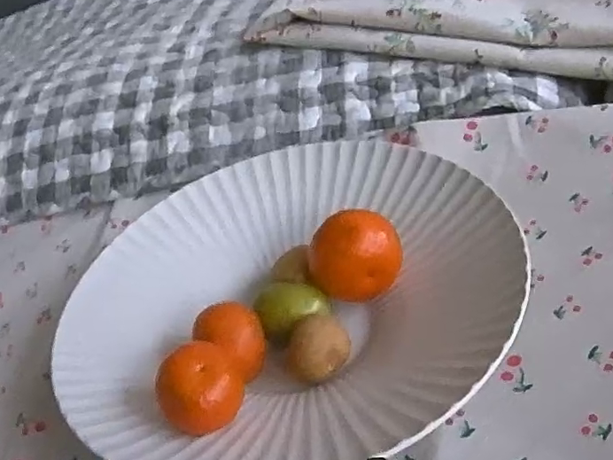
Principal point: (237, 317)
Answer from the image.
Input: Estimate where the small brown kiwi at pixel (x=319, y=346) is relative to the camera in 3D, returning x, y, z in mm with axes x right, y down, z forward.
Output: (38, 13, 267)
